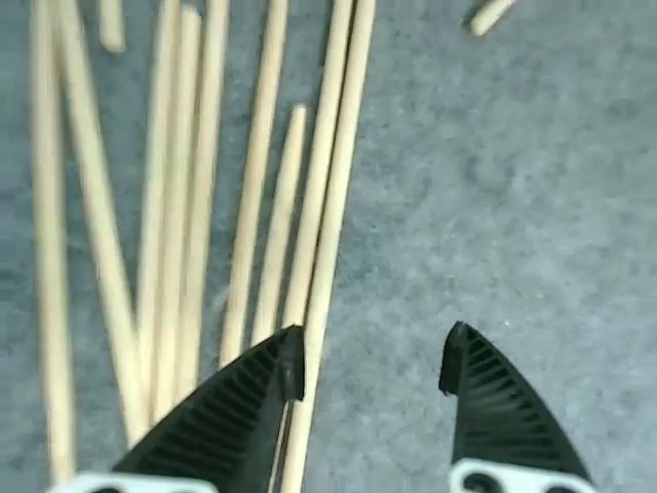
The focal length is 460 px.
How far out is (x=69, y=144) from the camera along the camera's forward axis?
13.3cm

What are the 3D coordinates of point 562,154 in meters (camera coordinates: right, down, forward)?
(0.078, -0.032, 0.163)

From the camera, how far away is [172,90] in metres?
0.136

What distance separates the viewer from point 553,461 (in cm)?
7.8

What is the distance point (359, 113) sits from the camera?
0.149 meters

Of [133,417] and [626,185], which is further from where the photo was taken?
[626,185]

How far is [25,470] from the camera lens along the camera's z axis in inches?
4.98

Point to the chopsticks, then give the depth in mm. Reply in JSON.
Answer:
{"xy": [250, 205], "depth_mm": 138}

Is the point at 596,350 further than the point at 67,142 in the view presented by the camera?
Yes

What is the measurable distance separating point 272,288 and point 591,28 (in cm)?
14.6

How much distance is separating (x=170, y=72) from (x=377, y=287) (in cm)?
8.9

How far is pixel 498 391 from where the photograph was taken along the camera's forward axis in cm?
9.4

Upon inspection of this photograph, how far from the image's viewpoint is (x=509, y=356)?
0.518ft

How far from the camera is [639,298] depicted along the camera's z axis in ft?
0.552

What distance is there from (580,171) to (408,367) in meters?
0.092

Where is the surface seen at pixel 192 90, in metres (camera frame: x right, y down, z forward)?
(-0.043, -0.046, 0.137)

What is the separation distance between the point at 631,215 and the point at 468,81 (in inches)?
3.04
